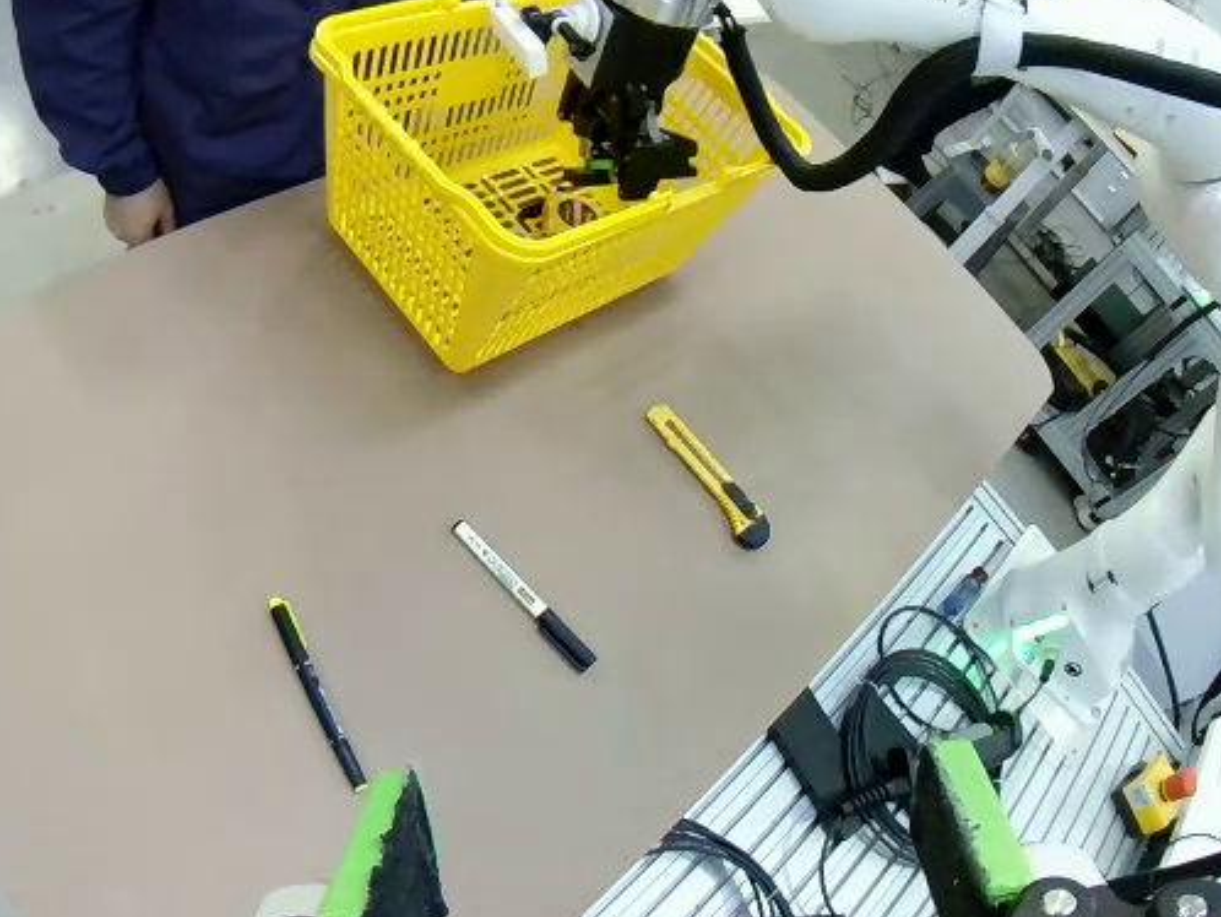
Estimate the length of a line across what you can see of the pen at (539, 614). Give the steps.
True size ≈ 13.5 cm
Opposite edges: (456, 523), (587, 666)
Size in pixels = √((587 - 456)² + (666 - 523)²) = 194 px
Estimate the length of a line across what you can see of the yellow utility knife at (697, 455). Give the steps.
True size ≈ 14.1 cm
Opposite edges: (661, 406), (761, 543)
Size in pixels = √((761 - 661)² + (543 - 406)²) = 170 px
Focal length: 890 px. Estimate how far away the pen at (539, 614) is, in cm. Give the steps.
Depth = focal length · true size / size in pixels = 890 · 13.5 / 194 = 61.9 cm
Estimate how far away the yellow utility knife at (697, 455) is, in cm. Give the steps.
Depth = focal length · true size / size in pixels = 890 · 14.1 / 170 = 73.8 cm
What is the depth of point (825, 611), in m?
0.717
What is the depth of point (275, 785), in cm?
49.2
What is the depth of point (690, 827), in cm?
72.6
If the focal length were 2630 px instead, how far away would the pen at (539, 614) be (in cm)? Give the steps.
Depth = focal length · true size / size in pixels = 2630 · 13.5 / 194 = 183.0 cm
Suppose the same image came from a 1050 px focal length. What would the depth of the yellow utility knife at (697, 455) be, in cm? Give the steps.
Depth = focal length · true size / size in pixels = 1050 · 14.1 / 170 = 87.1 cm
